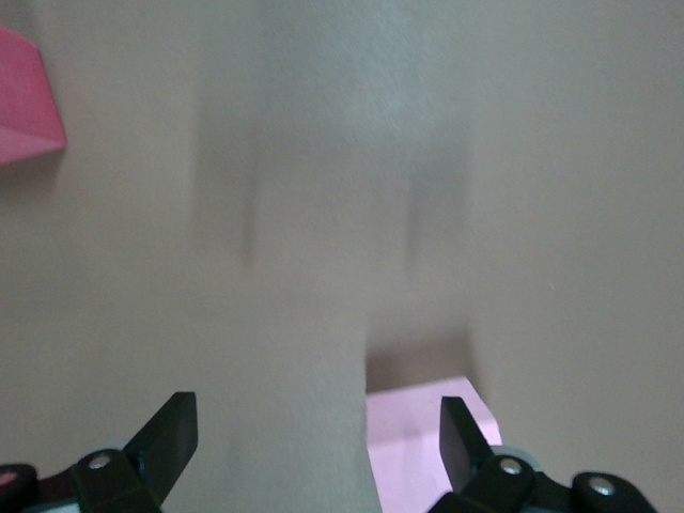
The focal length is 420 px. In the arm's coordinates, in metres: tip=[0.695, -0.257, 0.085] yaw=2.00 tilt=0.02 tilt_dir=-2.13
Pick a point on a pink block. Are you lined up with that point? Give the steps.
Pink block: pixel (32, 130)
Where the gripper would land: (330, 352)
Error right in the picture ≈ -0.157 m
Error up in the picture ≈ 0.130 m
Picture right, in the arm's axes = (cos(yaw), sin(yaw)) = (cos(2.00), sin(2.00)) = (-0.416, 0.909)
Picture up, in the arm's axes = (-sin(yaw), cos(yaw)) = (-0.909, -0.416)
Move = error right * picture right + error up * picture up = -0.157 * (-0.416, 0.909) + 0.130 * (-0.909, -0.416) = (-0.053, -0.197) m
Target = tip + move = (0.695, -0.257) + (-0.053, -0.197) = (0.642, -0.454) m
Length of the move = sqrt((-0.053)^2 + (-0.197)^2) = 0.204 m
Lined up (within 0.02 m)? 0.204 >= 0.02, so no
